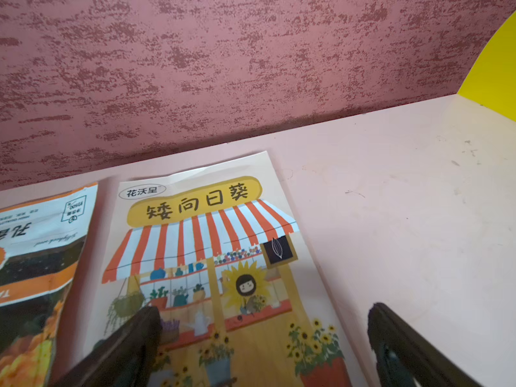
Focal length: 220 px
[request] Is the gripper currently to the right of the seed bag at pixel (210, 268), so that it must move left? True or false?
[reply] true
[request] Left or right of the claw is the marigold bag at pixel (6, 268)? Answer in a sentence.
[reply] To reach the marigold bag at pixel (6, 268), the hand has to go left.
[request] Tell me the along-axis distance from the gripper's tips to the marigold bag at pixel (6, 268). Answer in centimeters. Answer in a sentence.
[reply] For the fingertips to be even with the marigold bag at pixel (6, 268), the arm must advance 2.6 cm.
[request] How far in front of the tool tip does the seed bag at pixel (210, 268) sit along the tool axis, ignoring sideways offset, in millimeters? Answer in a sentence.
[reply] Measured along the approach axis, the fingertips are short of the seed bag at pixel (210, 268) by 26 mm.
